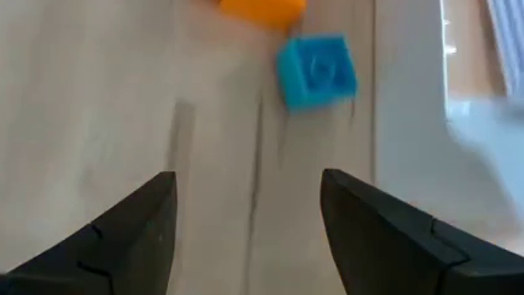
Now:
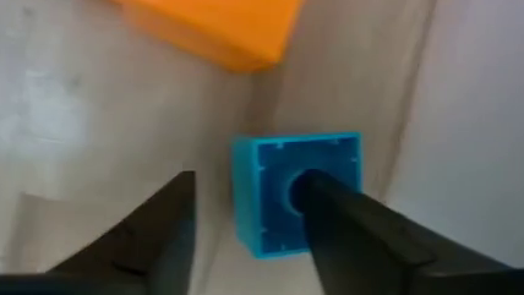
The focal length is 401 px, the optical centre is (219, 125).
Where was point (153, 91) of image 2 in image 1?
[237, 43]
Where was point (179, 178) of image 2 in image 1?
on the gripper
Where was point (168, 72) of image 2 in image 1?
[243, 34]
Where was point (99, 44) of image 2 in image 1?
[206, 22]
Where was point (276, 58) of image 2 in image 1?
[302, 3]
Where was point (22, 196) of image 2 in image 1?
[178, 100]
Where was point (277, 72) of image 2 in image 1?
[298, 31]
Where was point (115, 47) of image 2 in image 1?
[214, 23]
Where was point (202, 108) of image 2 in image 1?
[263, 51]
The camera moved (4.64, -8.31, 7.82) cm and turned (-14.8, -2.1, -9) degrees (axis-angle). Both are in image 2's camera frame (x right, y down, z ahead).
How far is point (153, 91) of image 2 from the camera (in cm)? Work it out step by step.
Match in image 1: (237, 43)
Lens distortion: small
Corrected for the turn = (237, 43) rotated by (14.8, 2.1, 9) degrees = (277, -68)
Shift in y = -68 - 91 = -159 px
Pixels from centre = -68 - 125 = -193 px
Depth = (focal length * move down - pixels from centre * move ahead) / shift = (401 * (-8.31) - (-193) * 7.82) / (-159) = (-3332.31 - (-1509.26)) / (-159) = -1823.05 / (-159) = 11.5 cm
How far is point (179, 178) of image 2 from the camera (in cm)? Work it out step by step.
Match in image 1: it moves with the camera, so can't triangulate
Depth: about 10.0 cm
